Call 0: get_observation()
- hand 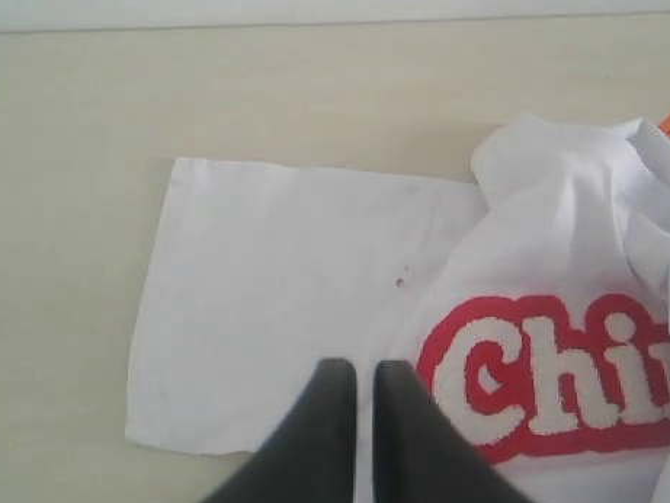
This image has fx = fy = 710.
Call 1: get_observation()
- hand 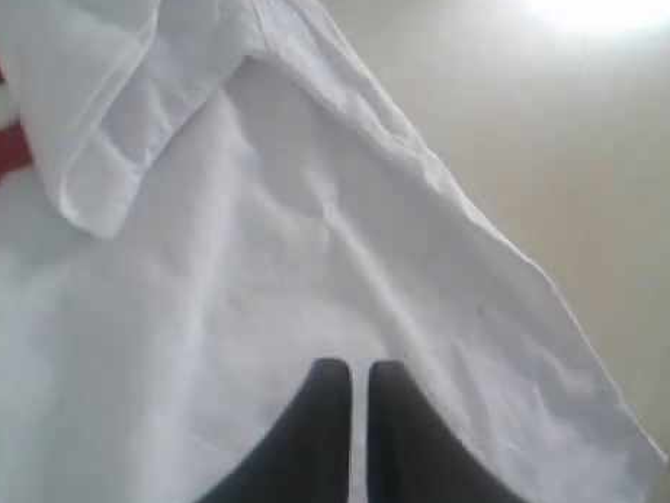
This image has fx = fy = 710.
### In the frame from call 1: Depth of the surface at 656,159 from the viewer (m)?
Depth: 0.547m.

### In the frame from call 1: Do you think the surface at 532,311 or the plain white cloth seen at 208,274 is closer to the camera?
It's the plain white cloth seen at 208,274.

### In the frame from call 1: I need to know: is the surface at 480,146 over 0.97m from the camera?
no

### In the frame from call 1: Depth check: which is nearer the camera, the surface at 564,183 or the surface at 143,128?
The closer one is the surface at 143,128.

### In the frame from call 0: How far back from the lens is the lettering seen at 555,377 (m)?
The lettering seen at 555,377 sits about 0.368m away.

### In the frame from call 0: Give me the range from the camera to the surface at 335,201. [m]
About 0.407m from the camera.

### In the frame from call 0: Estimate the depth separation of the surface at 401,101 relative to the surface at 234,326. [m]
Just about 0.077m.

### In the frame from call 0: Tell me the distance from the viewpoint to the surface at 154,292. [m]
The depth is 0.382m.

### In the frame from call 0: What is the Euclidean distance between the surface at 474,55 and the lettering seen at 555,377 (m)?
About 0.218m.

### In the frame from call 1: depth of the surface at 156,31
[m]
Approximately 0.271m.

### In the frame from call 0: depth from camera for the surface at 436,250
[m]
The surface at 436,250 sits about 0.387m away.

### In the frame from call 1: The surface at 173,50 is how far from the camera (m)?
Its depth is about 0.274m.

